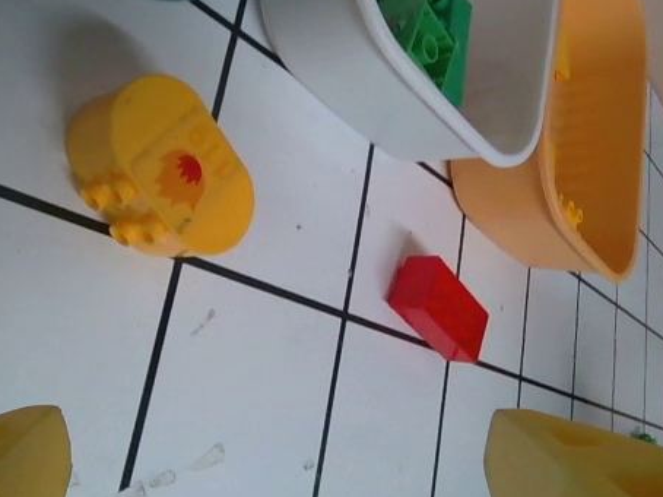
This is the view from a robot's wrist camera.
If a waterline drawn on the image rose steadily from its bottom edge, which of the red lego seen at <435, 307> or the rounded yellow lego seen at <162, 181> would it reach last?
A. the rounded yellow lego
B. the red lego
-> A. the rounded yellow lego
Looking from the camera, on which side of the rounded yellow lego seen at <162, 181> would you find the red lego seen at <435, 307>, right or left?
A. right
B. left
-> A. right
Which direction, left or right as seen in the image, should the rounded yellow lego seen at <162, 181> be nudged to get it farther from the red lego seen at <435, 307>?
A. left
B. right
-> A. left
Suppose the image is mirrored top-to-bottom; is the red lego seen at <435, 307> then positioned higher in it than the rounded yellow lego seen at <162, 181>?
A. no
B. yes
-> B. yes
